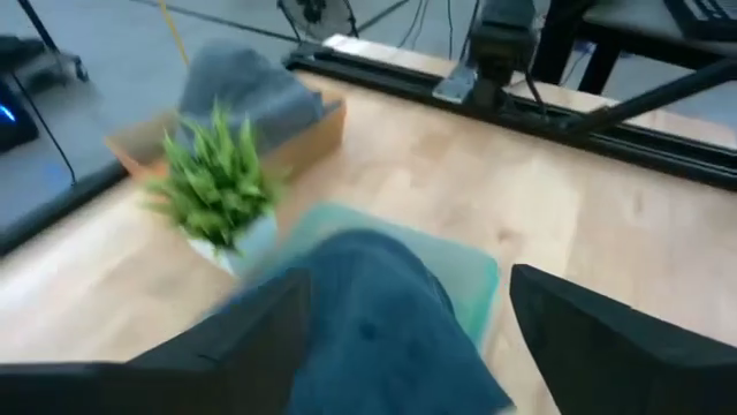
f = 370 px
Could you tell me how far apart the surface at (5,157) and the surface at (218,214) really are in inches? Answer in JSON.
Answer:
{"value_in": 89.7}
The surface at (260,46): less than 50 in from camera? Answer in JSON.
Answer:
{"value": false}
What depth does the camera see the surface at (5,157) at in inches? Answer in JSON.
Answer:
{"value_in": 71.6}
